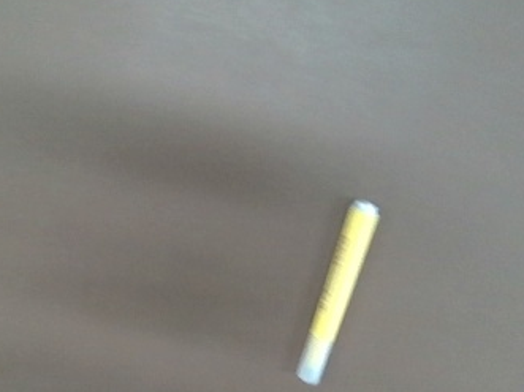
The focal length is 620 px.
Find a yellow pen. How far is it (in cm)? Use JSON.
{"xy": [361, 215], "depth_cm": 39.7}
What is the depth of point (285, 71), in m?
0.377
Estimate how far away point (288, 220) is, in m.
0.409
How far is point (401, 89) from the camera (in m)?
0.376
